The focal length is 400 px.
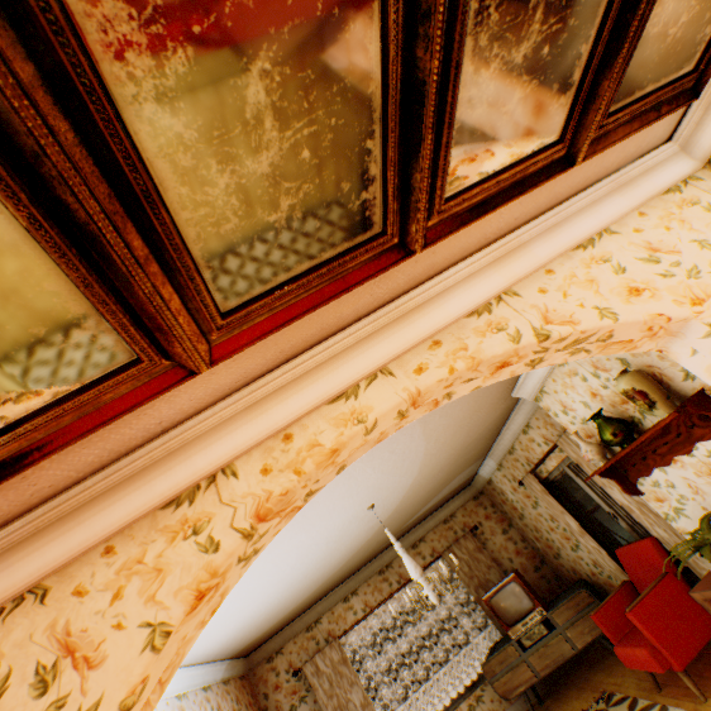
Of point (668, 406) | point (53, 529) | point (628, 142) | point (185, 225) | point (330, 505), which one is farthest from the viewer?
point (330, 505)

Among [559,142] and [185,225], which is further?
[559,142]

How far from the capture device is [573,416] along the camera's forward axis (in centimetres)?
432

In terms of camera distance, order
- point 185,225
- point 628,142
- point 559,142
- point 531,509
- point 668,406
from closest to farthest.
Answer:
point 185,225, point 559,142, point 628,142, point 668,406, point 531,509

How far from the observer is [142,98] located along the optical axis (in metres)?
0.88

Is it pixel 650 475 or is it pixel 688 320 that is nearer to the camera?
pixel 688 320

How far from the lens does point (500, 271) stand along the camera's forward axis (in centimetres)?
217

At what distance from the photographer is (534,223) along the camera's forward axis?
2.26m

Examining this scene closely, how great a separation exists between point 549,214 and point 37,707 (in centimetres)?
304

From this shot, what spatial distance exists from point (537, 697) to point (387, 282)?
7.64m

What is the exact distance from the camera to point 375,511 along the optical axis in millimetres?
5043

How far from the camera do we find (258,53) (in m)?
0.96

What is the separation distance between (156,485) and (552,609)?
6.54m

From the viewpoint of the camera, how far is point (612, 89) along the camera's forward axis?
1844 millimetres

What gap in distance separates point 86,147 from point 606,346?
231cm

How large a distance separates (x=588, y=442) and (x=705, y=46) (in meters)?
3.23

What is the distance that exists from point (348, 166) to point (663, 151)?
238cm

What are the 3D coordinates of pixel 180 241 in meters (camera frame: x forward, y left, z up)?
(1.12, 0.48, 0.31)

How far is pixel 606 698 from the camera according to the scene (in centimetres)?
493

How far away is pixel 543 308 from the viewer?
6.82 ft

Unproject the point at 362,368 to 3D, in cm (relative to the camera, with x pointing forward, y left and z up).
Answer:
(188, -3, -6)

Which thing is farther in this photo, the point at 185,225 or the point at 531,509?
the point at 531,509

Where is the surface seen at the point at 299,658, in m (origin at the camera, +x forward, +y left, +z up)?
(6.92, 0.99, -5.33)
